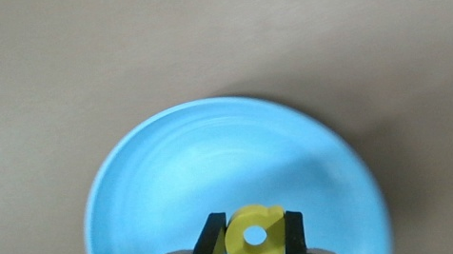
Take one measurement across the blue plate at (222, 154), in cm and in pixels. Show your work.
True size ≈ 17.8 cm
Opposite edges: (92, 188), (375, 182)
Apparent size = √((375 - 92)² + (188 - 182)²) = 283 px
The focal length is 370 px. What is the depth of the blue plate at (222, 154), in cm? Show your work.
Distance from the camera = focal length · true size / apparent size = 370 · 17.8 / 283 = 23.3 cm
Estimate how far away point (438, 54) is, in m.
0.232
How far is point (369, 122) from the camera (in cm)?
24.1
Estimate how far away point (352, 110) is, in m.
0.241
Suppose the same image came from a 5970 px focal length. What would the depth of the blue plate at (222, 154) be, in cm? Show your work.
Distance from the camera = focal length · true size / apparent size = 5970 · 17.8 / 283 = 375.5 cm
